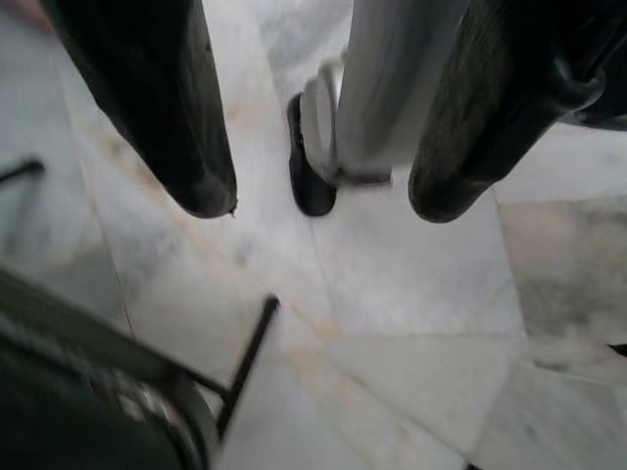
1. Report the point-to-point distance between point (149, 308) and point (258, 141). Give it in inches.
12.4 in
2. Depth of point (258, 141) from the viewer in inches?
24.7 in
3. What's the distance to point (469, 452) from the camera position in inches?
26.4 in
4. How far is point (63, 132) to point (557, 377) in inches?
36.2 in
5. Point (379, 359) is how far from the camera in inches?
25.7 in
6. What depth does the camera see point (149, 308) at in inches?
24.5 in
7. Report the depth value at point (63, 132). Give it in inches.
24.3 in
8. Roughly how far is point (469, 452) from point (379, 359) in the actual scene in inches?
9.1 in
